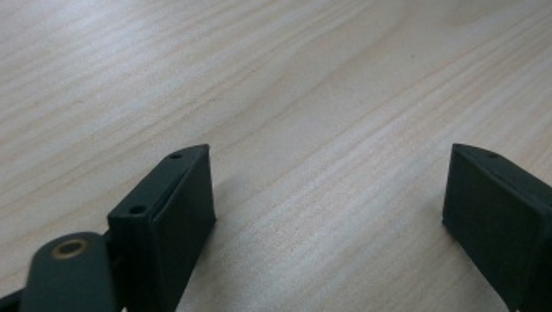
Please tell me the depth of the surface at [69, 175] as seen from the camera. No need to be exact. 5 in.
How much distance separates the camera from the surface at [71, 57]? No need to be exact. The surface at [71, 57] sits about 6 in away.
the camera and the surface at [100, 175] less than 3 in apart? no
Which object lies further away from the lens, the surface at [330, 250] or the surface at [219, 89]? That would be the surface at [219, 89].
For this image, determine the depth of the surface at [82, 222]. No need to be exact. 4 in from the camera.
